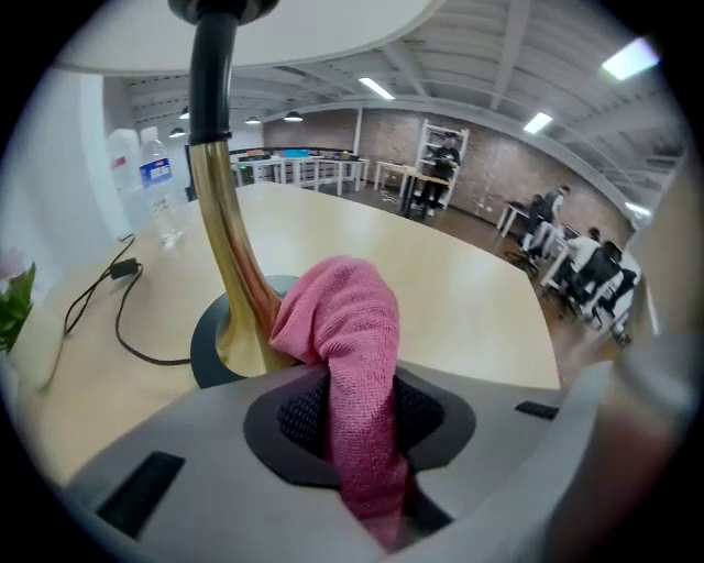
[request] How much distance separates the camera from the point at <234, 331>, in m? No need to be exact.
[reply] It's about 0.10 m away.
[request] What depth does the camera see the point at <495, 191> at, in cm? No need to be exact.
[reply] 331 cm.
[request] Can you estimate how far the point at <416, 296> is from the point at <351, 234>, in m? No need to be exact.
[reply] Around 0.18 m.
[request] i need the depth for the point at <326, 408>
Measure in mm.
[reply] 84 mm, roughly.
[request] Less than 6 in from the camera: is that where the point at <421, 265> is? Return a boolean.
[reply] false
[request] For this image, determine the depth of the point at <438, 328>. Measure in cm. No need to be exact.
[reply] Its depth is about 17 cm.
